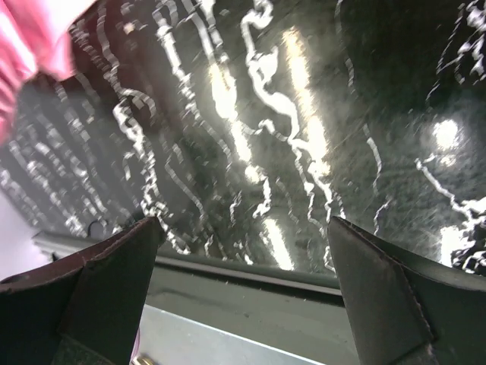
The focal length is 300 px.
Counting only the direction the gripper points, the pink cloth at x=34, y=37 is ahead of the jaw tips by 0.208 m.
Compared with the fingertips, the pink cloth at x=34, y=37 sits off to the side by 0.199 m left.
